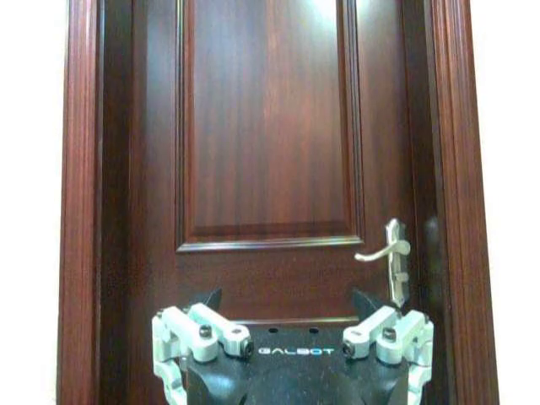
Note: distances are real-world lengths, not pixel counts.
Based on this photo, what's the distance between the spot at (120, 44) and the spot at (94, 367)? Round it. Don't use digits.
Fifty-five centimetres.
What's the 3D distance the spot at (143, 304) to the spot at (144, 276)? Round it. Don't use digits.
Five centimetres.
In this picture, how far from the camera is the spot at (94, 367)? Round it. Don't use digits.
Fifty-five centimetres.
